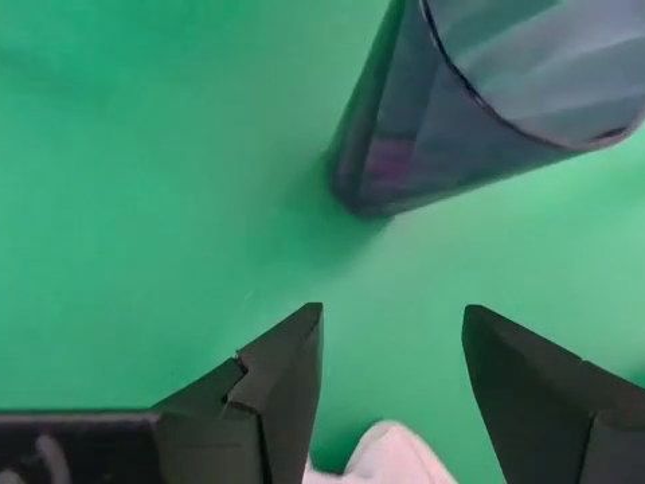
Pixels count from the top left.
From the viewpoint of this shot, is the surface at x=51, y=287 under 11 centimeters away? no
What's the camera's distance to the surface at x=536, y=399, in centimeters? Approximately 7.0 centimeters.
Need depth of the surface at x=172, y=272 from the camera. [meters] Close to 0.230 meters.
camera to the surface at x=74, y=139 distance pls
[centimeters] Maybe 22.6 centimeters.
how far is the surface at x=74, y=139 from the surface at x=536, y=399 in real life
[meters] It comes to 0.236 meters.
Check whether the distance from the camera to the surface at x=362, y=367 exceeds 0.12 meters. yes
